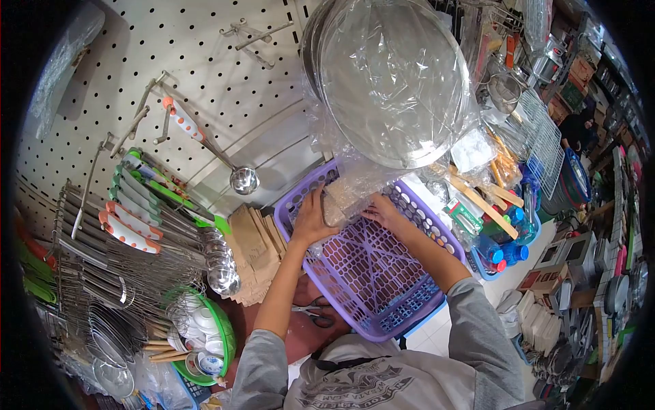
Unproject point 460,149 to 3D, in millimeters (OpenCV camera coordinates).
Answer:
(396, -181, 568)

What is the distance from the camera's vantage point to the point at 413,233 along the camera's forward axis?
1.464ft

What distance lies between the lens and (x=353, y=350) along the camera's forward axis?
41.9 centimetres

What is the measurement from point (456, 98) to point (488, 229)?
64.9cm

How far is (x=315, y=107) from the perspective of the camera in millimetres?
272

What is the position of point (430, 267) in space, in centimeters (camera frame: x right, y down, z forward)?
(20.2, 13.0, 40.3)

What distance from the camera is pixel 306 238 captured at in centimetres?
47.3

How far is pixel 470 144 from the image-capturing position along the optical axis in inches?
22.75

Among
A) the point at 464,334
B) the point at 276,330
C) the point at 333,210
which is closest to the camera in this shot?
the point at 464,334

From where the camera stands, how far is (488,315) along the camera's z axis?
249mm

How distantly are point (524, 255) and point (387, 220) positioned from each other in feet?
1.715

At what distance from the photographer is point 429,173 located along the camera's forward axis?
616 mm

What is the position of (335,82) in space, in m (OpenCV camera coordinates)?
(0.000, -0.160, 0.237)

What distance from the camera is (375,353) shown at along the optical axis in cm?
38.8

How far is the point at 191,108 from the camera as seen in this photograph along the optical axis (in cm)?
22.4

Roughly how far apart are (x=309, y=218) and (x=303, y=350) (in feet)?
1.323

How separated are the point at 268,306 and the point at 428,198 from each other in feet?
1.731

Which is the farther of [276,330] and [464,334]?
[276,330]

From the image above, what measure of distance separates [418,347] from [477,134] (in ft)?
4.153

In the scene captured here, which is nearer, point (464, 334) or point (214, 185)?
point (464, 334)

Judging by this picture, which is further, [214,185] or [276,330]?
[214,185]

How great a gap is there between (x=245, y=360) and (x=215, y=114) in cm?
40.5

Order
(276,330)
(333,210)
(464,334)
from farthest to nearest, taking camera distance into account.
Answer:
(333,210)
(276,330)
(464,334)
